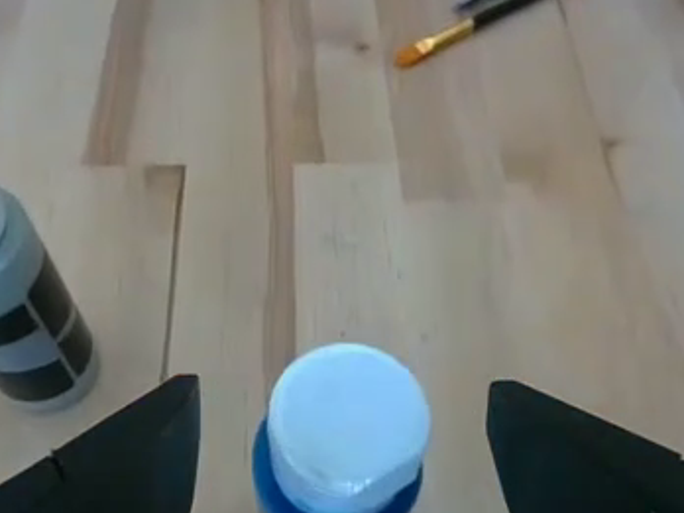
Question: Looking at this photo, what's the depth of the spot at pixel (236, 462)? No need to be exact.
Answer: 19 cm

Question: How much deeper does the spot at pixel (103, 280) sit in the image than the blue paint bottle near (339, 462)? No need to be exact.
Answer: 13 cm

Question: Looking at this photo, what's the depth of the spot at pixel (282, 315)? No need to be exact.
Answer: 22 cm

Question: Figure out the depth difference between the spot at pixel (533, 177) and the closer spot at pixel (105, 458)
No need to be exact.
Answer: 20 cm

Question: What's the camera's distance to the spot at pixel (225, 350)? No need to be exact.
Answer: 21 cm

Question: Can you tell how far the spot at pixel (93, 211) is from the camera? No need to be exact.
Answer: 24 cm

Question: Taking depth into account, what's the distance between the blue paint bottle near (339, 462) and the spot at pixel (533, 177)? No need to be exact.
Answer: 20 cm

